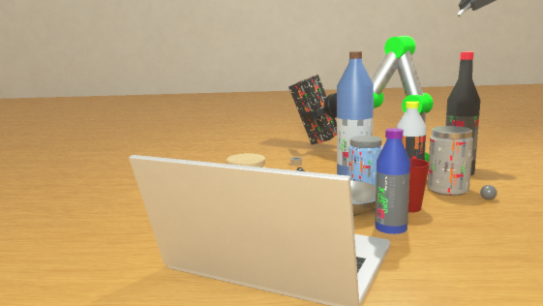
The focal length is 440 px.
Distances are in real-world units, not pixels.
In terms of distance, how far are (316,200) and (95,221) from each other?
569 millimetres

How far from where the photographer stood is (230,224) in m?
0.58

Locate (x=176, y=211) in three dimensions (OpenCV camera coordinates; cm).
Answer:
(-13.2, 8.1, 61.0)

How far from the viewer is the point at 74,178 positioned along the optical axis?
1.20 m

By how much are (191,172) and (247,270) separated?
16.0 cm

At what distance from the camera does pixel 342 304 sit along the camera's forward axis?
1.836 ft

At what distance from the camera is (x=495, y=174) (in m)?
1.10

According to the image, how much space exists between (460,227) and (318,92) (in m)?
0.71

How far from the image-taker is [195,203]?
58.7cm

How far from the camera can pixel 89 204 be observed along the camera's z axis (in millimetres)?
986

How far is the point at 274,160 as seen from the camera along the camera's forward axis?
4.319 feet

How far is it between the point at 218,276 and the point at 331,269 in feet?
0.61

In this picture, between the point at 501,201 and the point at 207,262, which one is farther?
the point at 501,201

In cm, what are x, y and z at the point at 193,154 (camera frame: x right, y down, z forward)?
(-25.5, 0.4, 142.4)

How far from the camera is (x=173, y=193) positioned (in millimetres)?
595
